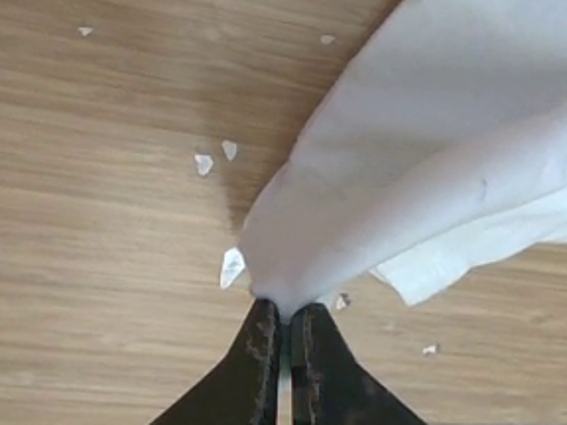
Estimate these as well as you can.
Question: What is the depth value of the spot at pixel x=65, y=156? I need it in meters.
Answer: Roughly 0.265m.

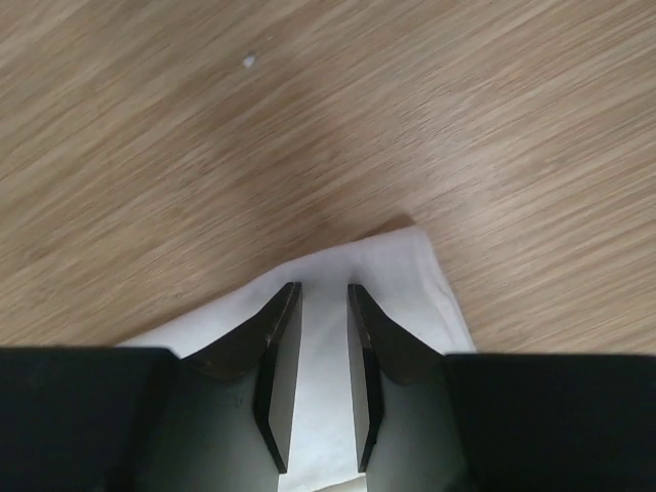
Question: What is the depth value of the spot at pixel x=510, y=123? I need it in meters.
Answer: Roughly 0.133m.

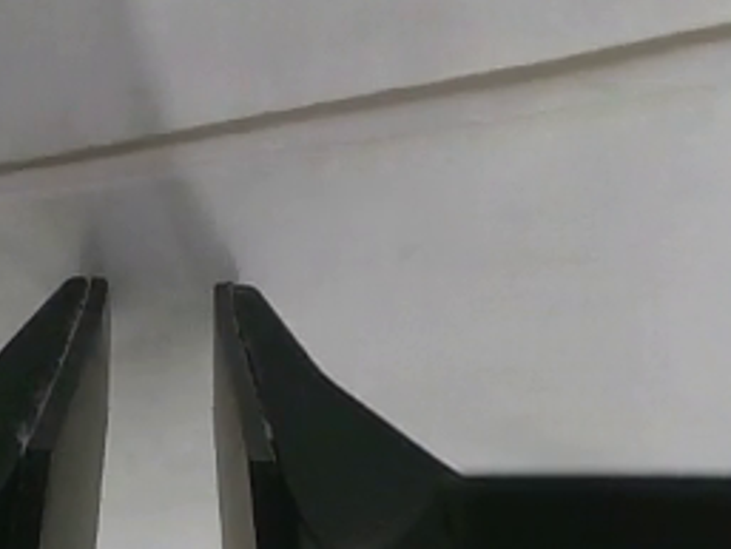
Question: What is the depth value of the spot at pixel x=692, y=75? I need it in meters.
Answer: Roughly 0.156m.

